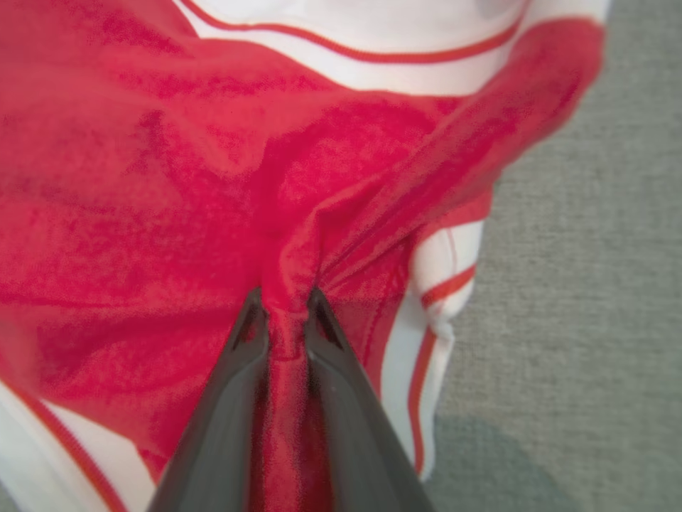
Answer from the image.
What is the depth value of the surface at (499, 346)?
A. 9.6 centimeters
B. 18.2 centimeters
A
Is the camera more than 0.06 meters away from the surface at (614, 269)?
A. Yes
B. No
A
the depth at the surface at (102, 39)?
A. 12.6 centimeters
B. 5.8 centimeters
A
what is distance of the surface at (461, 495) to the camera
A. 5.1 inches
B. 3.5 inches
B
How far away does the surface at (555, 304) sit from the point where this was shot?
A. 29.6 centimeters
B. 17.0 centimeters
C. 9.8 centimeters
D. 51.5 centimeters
C
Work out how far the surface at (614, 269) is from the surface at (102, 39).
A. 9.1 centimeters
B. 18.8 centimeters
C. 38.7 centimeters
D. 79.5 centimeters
B
